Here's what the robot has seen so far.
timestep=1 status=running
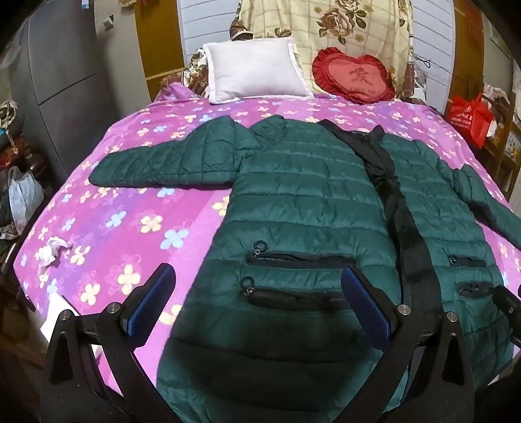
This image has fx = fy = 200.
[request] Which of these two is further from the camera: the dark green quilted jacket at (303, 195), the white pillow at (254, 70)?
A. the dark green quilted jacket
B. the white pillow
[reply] B
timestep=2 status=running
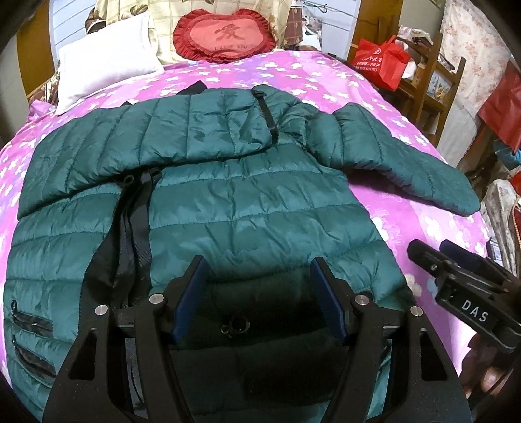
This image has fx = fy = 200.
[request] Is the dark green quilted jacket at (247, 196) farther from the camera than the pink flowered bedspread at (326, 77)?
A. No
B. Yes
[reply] A
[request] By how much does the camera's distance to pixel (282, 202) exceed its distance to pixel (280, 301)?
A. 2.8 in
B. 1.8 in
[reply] B
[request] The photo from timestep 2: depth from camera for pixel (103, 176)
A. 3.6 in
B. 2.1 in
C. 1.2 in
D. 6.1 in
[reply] D
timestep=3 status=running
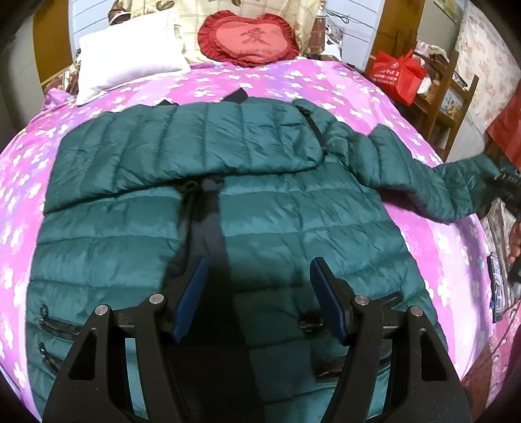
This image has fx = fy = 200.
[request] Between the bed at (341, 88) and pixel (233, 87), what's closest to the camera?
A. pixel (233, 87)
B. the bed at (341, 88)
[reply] A
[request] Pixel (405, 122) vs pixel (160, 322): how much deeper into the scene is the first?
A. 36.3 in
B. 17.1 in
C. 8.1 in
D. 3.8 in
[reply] B
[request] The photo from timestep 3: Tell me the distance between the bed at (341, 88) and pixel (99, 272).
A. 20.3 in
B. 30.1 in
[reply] B
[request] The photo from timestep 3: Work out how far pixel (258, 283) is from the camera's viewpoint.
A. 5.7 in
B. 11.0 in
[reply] A
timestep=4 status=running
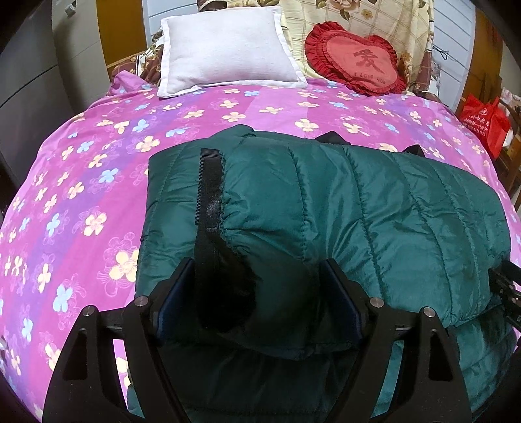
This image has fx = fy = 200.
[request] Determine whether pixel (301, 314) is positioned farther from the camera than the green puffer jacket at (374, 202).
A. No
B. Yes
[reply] A
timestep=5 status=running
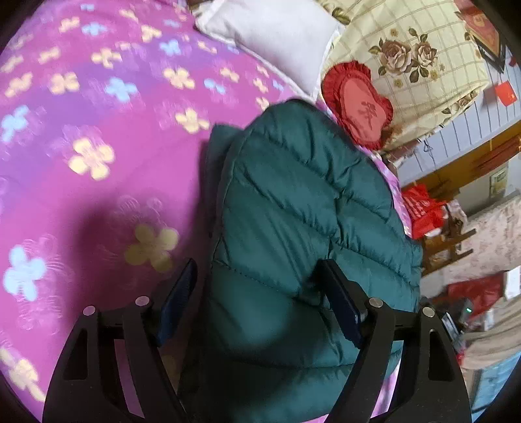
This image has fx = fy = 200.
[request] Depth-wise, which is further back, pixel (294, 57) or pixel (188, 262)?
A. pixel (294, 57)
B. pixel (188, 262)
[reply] A
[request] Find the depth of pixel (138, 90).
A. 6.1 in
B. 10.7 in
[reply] A
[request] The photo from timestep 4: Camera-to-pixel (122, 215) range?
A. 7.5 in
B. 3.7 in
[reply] A
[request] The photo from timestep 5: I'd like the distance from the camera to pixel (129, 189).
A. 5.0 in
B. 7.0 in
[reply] A
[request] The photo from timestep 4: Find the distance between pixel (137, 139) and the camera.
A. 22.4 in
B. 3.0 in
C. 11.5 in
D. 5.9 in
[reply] C
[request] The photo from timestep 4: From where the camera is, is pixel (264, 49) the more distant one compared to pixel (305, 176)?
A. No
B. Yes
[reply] B
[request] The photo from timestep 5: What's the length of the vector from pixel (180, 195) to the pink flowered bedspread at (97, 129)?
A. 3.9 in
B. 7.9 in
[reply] A
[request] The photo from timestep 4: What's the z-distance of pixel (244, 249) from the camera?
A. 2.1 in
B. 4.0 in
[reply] B
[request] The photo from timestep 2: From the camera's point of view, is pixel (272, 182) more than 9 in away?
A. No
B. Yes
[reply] A
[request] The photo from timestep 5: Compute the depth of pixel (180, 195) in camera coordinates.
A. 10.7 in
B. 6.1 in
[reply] B
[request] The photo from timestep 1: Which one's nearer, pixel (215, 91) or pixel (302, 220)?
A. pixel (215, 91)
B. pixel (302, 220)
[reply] B
